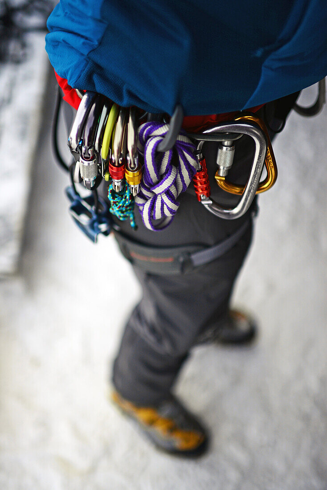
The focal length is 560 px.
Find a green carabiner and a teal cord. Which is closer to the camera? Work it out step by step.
Green carabiner: pixel (109, 131), depth ~ 69.6 cm
Teal cord: pixel (122, 204), depth ~ 77.9 cm
Depths: 69.6 < 77.9
Closer: green carabiner
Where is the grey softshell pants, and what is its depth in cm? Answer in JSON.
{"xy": [185, 292], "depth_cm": 97.3}
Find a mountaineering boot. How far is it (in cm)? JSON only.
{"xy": [167, 425], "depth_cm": 124.9}
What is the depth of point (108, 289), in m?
1.493
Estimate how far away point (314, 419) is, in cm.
128.3
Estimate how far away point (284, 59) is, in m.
0.674
